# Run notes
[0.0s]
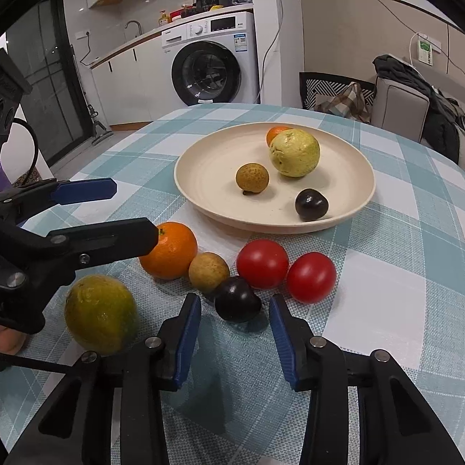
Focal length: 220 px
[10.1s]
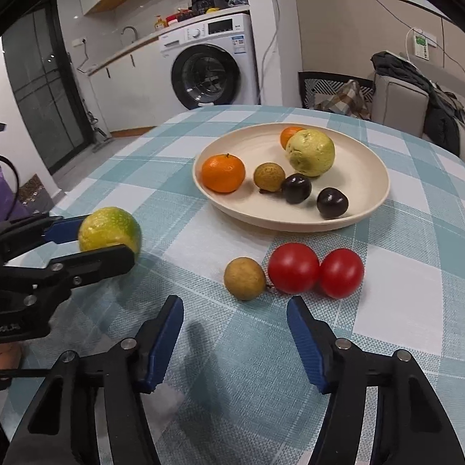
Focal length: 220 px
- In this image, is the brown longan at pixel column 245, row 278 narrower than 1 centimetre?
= no
